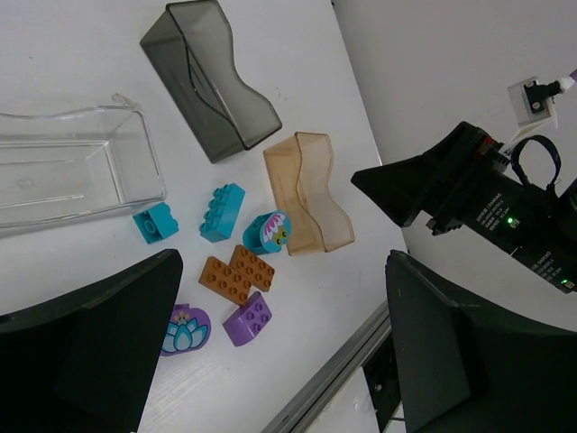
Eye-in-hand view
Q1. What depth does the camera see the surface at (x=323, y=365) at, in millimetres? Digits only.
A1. 502

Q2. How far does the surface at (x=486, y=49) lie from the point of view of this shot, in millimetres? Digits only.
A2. 674

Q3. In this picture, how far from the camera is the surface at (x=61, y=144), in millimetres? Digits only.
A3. 301

